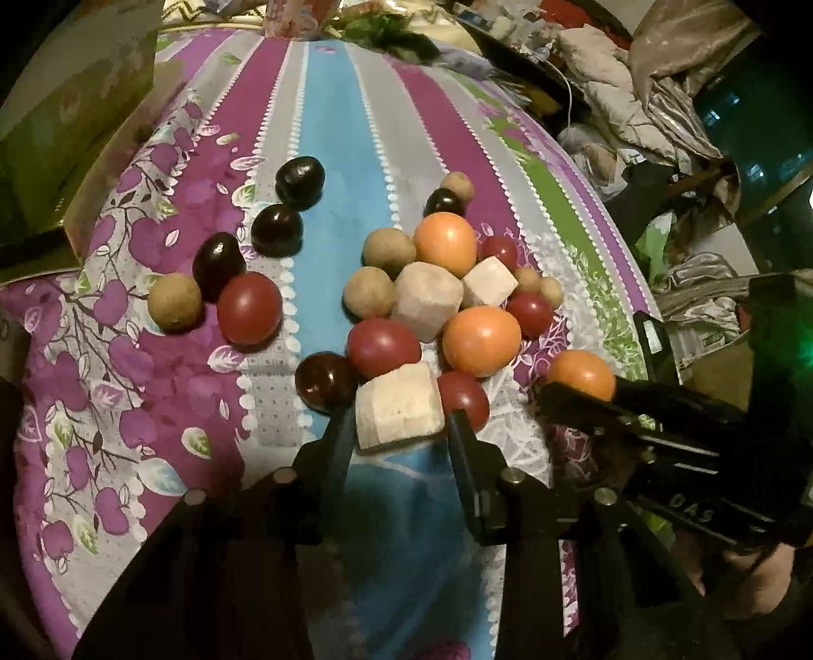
### In the real world, how wide is the red fruit at <379, 344>? [meters] Roughly is fine.
0.03 metres

